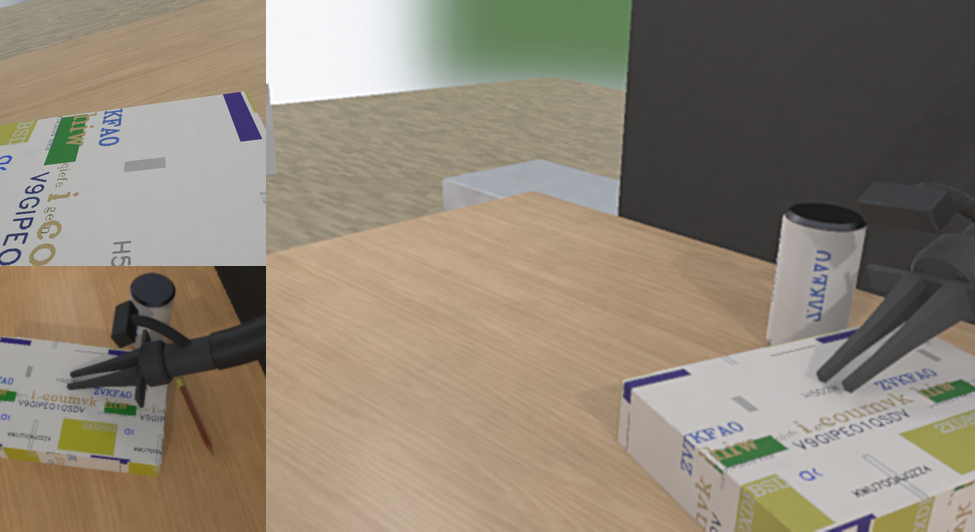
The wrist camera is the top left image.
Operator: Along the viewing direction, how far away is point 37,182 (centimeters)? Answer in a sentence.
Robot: The distance between the lens and point 37,182 is 16.6 cm.
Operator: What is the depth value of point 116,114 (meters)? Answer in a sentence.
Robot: The camera is separated from point 116,114 by 0.205 m.
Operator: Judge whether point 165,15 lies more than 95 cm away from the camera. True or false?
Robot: False
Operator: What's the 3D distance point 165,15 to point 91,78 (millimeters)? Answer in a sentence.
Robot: The straight-line distance between point 165,15 and point 91,78 is 200 mm.
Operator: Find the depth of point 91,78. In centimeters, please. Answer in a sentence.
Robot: The camera is separated from point 91,78 by 37.1 cm.
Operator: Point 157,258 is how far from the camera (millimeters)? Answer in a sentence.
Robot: Looking through the camera, point 157,258 is about 120 mm away.
